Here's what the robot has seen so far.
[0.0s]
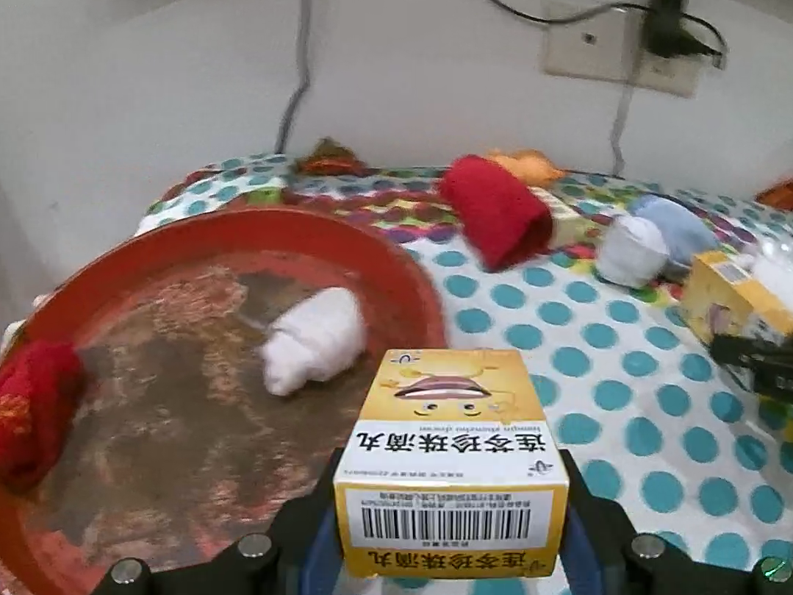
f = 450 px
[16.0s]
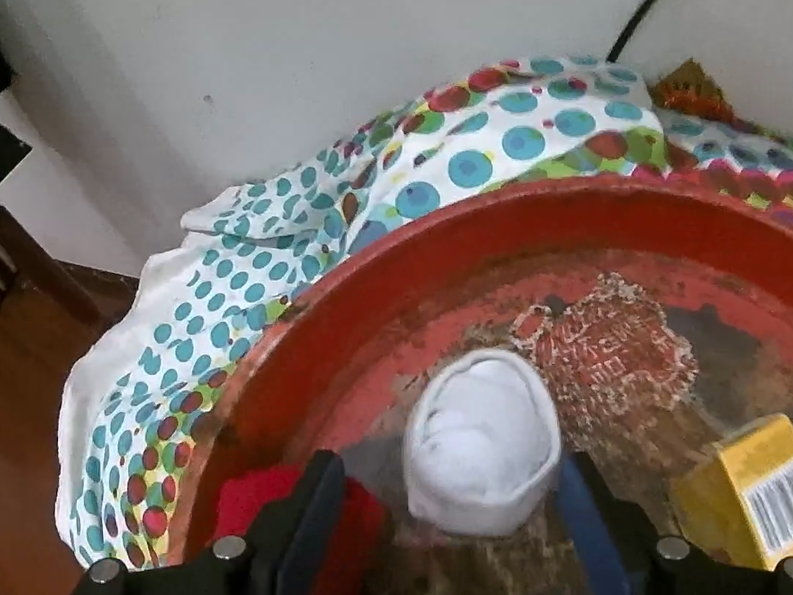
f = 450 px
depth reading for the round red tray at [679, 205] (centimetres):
18.3
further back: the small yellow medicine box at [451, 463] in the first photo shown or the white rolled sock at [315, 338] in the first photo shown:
white rolled sock
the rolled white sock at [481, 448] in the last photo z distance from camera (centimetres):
13.4
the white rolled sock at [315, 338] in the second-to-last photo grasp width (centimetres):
6.5
